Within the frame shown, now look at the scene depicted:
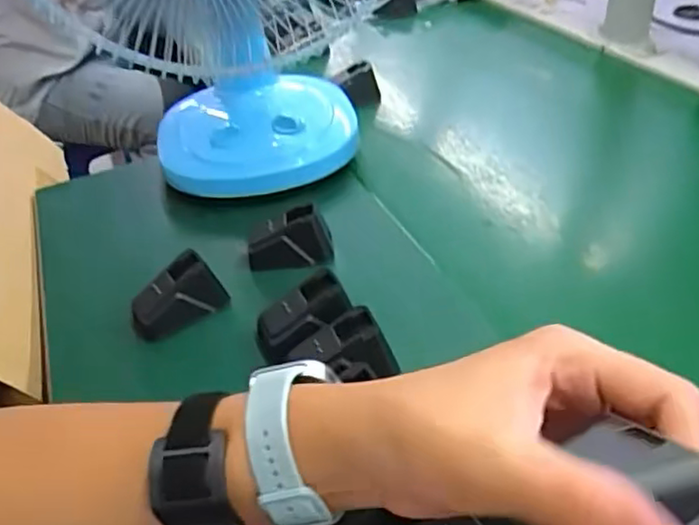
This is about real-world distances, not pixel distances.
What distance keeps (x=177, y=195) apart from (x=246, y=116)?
107 millimetres

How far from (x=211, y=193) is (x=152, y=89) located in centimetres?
68.6

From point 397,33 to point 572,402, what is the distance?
0.80 m

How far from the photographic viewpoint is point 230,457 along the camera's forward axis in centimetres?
28.4

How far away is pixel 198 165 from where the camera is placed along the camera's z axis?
1.927 ft

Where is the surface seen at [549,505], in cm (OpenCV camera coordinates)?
(5.7, 7.0, 19.9)

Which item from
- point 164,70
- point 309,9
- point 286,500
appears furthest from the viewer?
point 164,70

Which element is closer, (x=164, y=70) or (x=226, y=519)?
(x=226, y=519)

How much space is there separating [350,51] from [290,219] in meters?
0.54

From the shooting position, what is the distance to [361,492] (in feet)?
0.91

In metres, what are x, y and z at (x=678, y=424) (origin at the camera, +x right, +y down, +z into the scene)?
(0.108, 0.053, 0.230)

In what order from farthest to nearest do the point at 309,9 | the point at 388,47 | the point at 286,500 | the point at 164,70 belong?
the point at 388,47 → the point at 164,70 → the point at 309,9 → the point at 286,500

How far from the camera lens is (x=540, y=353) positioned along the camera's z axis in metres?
0.25

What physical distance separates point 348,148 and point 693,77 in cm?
42.0

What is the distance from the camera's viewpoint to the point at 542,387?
248 mm

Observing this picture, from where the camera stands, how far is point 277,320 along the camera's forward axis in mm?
446

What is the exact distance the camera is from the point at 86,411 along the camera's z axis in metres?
0.33

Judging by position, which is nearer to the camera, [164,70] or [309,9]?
[309,9]

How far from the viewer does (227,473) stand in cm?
28.3

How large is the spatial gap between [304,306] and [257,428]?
0.17 metres

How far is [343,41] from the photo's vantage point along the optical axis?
3.124 ft

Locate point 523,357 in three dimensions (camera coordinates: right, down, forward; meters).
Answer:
(0.064, 0.035, 0.255)

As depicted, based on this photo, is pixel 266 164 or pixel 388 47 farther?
pixel 388 47
